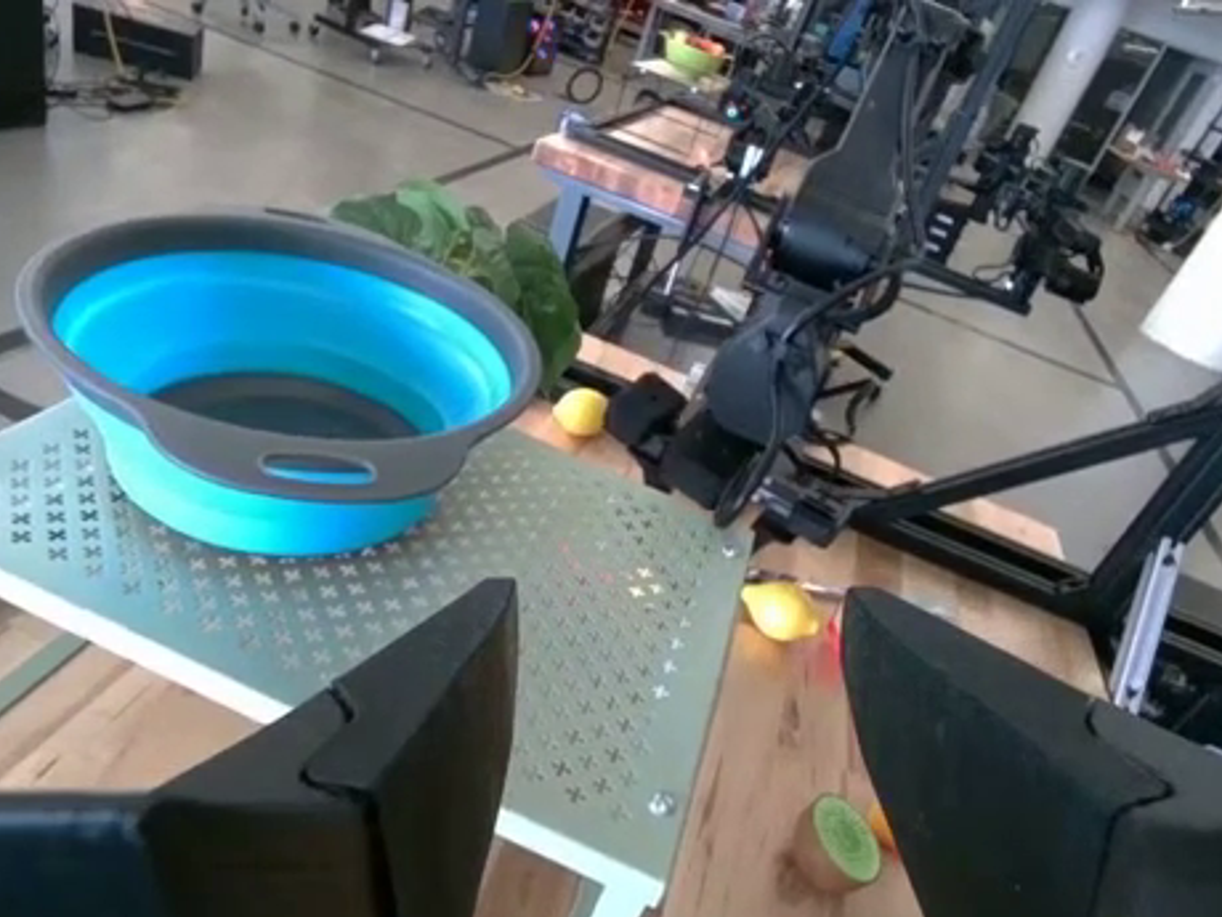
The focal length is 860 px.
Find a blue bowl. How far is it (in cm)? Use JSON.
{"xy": [290, 368], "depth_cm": 43.0}
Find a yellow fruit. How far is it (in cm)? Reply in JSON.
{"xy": [580, 410], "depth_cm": 77.7}
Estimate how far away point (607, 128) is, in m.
1.93
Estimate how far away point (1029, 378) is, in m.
3.70
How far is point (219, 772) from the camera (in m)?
0.06
